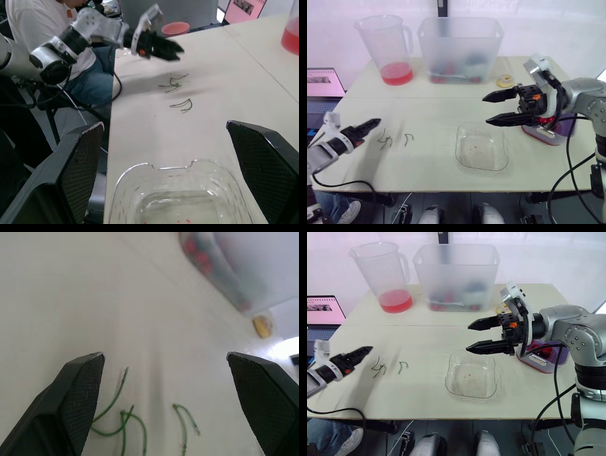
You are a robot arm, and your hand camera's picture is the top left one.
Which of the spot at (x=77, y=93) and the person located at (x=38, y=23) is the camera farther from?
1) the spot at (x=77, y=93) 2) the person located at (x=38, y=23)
1
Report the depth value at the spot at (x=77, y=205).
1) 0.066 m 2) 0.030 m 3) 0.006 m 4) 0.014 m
1
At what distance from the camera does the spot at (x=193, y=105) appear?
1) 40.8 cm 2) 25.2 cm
1
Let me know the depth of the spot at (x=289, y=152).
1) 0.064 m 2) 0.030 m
1
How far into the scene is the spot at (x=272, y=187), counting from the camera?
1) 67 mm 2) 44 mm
1
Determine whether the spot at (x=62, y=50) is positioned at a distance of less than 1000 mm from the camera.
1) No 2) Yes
2
